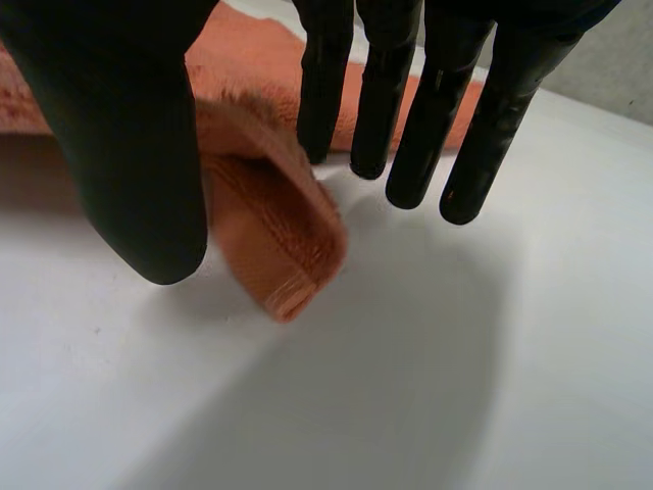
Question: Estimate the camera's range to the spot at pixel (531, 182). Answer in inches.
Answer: 13.7

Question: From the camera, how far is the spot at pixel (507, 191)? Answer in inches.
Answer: 12.9

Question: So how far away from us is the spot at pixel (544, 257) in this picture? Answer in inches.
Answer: 10.4

